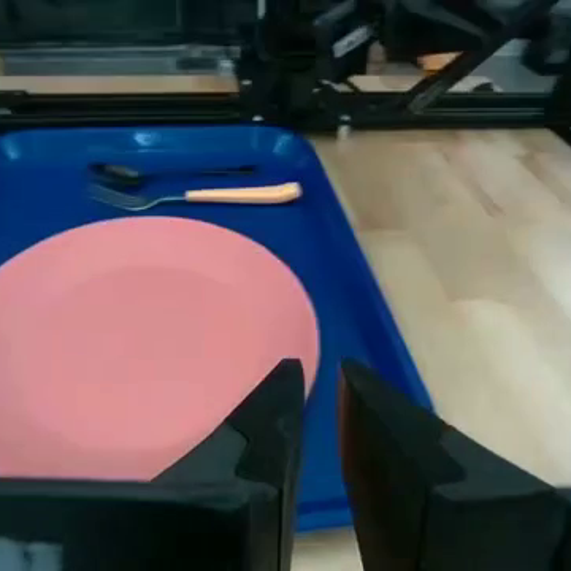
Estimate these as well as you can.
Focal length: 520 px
The Euclidean distance from the gripper fingertips to the plate near (122, 343) is 293 mm.
